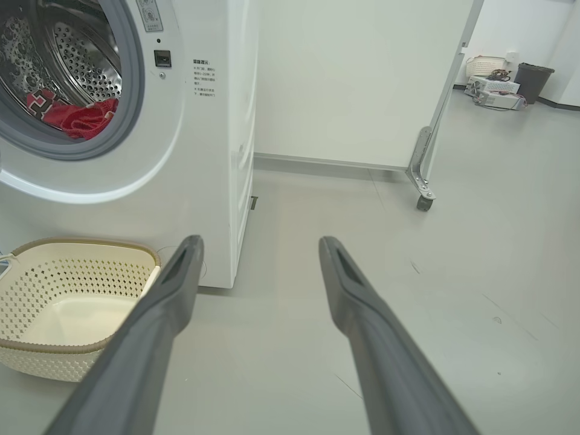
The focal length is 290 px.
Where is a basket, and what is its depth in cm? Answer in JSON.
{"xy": [44, 319], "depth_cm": 57.2}
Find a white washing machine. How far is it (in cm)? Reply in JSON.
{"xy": [145, 185], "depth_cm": 49.1}
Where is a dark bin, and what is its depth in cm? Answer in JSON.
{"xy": [532, 76], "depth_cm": 237.5}
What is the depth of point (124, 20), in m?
0.37
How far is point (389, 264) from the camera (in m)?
0.76
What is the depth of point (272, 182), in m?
1.12
